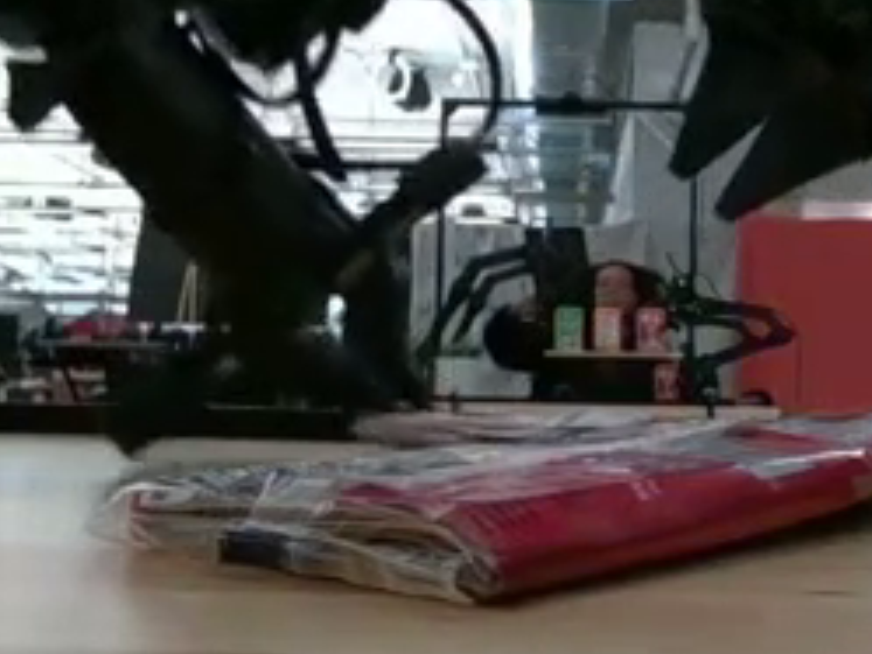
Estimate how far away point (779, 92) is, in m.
0.48
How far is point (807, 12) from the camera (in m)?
0.46
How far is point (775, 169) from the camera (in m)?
0.55
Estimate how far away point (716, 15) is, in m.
0.49
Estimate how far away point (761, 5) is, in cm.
47.0
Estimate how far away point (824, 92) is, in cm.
55.5
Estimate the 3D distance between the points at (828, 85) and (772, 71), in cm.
8.1
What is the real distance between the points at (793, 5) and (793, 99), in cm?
12.1
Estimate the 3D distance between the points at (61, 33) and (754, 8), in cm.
28.1
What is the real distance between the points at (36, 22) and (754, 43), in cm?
28.7
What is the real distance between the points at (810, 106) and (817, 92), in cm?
0.8
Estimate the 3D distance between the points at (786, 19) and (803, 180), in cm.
11.1
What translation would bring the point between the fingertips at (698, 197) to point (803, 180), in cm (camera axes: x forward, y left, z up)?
1.6, -5.2, 1.0
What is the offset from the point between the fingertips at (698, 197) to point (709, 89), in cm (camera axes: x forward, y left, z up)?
-3.4, -0.2, 4.5
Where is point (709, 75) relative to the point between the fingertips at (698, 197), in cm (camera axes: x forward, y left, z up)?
-3.3, -0.2, 5.1
